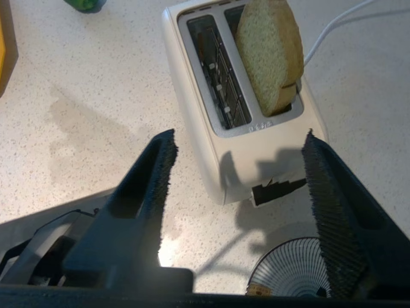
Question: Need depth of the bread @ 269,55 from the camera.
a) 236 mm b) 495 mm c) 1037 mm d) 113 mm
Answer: a

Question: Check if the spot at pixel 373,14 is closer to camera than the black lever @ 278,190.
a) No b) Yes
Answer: a

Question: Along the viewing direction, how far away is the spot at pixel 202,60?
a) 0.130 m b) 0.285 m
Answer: b

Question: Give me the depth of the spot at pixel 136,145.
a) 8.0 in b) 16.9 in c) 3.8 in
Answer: b

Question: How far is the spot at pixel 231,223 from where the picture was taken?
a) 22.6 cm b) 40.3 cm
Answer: b

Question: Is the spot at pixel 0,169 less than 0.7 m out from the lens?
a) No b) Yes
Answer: b

